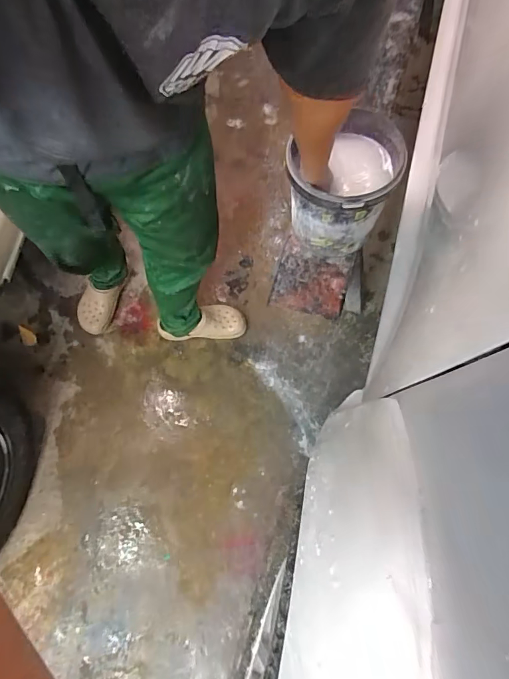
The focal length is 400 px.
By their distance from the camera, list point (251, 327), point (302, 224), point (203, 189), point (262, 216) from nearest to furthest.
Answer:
point (203, 189), point (302, 224), point (251, 327), point (262, 216)

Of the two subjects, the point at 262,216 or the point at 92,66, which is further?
the point at 262,216

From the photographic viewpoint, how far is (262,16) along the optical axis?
295 millimetres

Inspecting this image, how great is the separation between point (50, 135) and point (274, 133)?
1.484 metres

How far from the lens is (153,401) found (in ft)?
4.224

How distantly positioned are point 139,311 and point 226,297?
0.989 feet

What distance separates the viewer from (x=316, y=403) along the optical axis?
1269 mm

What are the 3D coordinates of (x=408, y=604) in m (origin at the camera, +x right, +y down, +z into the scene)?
(0.076, 0.131, 0.200)

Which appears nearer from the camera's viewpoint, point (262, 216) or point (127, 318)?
point (127, 318)

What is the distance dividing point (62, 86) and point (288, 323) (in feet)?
3.712

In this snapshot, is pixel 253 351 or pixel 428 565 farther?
pixel 253 351

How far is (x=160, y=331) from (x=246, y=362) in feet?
1.016

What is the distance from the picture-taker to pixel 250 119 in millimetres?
1701

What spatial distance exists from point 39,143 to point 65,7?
209 millimetres

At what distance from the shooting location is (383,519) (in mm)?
243

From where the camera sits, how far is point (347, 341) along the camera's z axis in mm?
1339

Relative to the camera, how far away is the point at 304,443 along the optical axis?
4.039 ft

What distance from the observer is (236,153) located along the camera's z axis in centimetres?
168.5

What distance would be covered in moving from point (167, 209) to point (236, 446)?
76.4 centimetres

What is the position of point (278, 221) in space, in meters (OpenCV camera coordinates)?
(0.091, -0.456, 1.562)

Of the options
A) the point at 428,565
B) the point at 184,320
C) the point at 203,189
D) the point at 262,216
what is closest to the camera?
the point at 428,565

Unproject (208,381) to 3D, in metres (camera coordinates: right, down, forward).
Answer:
(-0.146, 0.135, 1.296)

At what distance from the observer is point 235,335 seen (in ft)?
4.401
